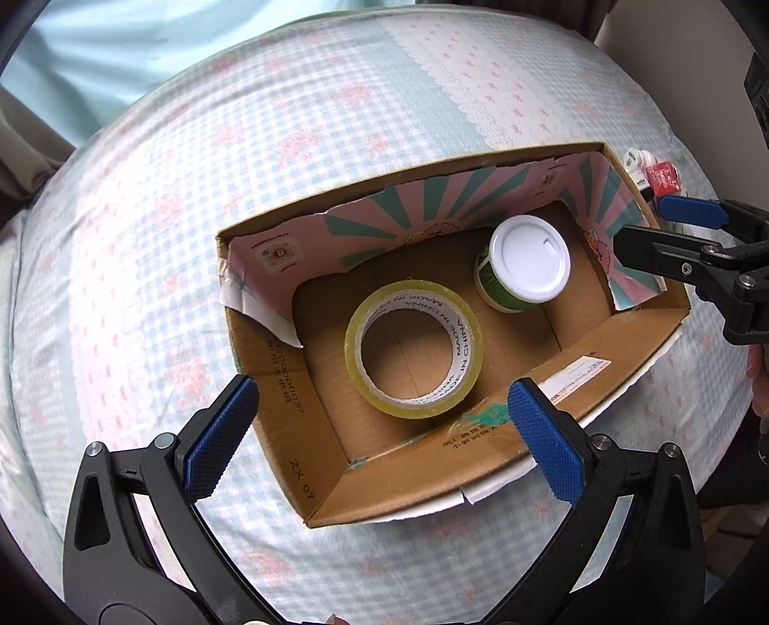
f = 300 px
**Question:** How far is the white lid at 529,259 from where the picture was taken?
**Answer:** 0.197m

**Question:** how wide would u say the tape roll at 423,296 is
**Answer:** 0.089m

